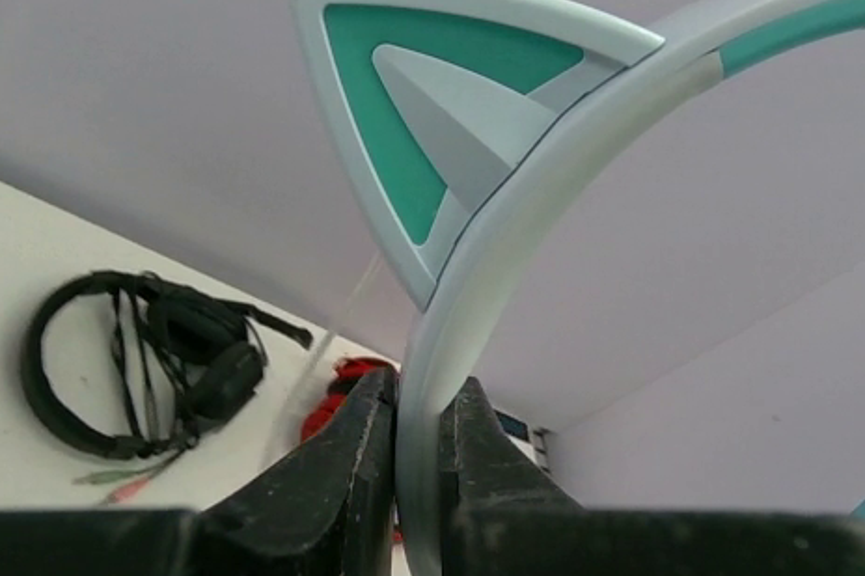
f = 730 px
Operator: Which is nearer to us in this shot, the black headphones or the cat ear? Answer in a sentence.
Robot: It looks like the cat ear is nearer.
Operator: What's the actual width across the black headphones in m? Tell me briefly.
Robot: 0.179 m
